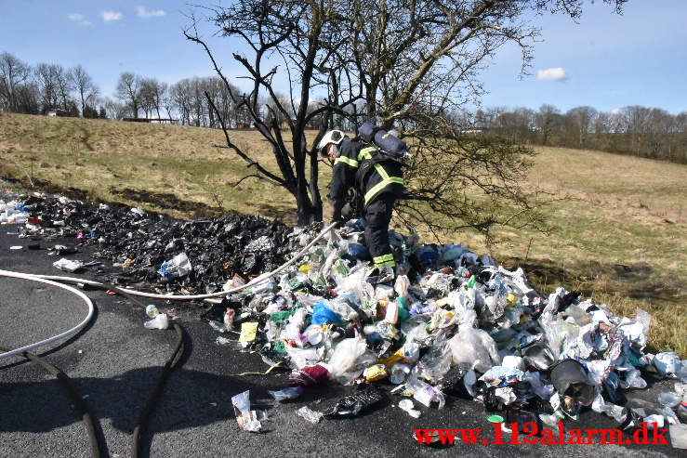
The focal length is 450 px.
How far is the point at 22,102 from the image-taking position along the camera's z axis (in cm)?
5406

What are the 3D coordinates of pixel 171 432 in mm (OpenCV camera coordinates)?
(-1059, 1254, 2742)

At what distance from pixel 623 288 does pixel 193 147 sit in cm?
2875

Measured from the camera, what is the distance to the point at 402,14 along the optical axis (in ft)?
22.4

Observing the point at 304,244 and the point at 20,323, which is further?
the point at 304,244

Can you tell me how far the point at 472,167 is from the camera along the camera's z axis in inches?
286

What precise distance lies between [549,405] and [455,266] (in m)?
2.09

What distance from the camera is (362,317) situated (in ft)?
12.7

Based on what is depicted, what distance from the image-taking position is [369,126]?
4.77 metres

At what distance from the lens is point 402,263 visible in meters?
4.90

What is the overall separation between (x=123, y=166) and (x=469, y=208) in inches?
775

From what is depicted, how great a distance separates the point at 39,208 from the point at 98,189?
7426 mm

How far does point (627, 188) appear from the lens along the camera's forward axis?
3209cm

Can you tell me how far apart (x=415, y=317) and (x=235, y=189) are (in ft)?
53.7

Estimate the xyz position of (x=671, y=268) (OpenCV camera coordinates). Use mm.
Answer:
(9429, 1149, 12797)

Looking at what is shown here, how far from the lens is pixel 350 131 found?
30.5ft

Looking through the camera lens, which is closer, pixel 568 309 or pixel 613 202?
pixel 568 309

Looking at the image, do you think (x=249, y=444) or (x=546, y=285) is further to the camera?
(x=546, y=285)

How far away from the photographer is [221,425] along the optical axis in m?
2.84

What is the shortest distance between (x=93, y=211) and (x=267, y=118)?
381cm

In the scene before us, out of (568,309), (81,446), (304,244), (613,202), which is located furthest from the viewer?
(613,202)

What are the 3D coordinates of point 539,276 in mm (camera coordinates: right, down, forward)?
(3985, 963, 9047)

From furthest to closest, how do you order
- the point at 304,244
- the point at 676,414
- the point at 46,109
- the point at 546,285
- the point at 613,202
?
the point at 46,109 > the point at 613,202 > the point at 546,285 > the point at 304,244 > the point at 676,414
